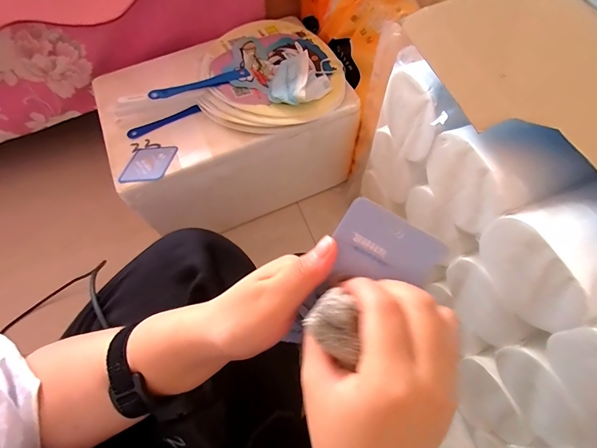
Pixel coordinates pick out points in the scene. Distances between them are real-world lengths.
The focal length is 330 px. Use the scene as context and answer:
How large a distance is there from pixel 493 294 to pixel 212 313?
26.6 centimetres

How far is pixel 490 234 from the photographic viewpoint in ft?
0.949

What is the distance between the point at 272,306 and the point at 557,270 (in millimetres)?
207

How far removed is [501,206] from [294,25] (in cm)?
44.6

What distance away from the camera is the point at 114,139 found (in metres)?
0.471

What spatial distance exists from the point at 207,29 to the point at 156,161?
0.873 ft

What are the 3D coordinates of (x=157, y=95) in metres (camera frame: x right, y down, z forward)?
(-0.192, -0.174, 0.443)

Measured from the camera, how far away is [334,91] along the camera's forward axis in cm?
47.3

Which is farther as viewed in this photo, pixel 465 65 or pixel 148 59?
pixel 148 59

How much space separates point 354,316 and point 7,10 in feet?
1.978

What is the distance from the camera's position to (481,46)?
0.885 feet

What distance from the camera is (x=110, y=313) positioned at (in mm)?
326

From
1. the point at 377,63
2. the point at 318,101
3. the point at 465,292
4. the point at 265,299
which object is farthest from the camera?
the point at 318,101

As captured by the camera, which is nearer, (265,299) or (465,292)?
(265,299)

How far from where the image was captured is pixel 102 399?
243mm

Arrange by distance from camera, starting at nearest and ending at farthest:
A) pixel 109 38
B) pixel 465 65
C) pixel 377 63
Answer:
pixel 465 65 < pixel 377 63 < pixel 109 38

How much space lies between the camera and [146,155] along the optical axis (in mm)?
456

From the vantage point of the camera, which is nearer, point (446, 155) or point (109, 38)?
point (446, 155)

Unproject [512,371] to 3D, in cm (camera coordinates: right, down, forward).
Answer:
(21.4, 14.8, 32.7)

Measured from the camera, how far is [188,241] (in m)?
0.355

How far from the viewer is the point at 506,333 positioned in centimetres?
31.7

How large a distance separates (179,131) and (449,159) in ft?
1.211

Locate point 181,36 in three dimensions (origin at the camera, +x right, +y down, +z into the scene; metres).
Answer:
(-0.195, -0.312, 0.544)
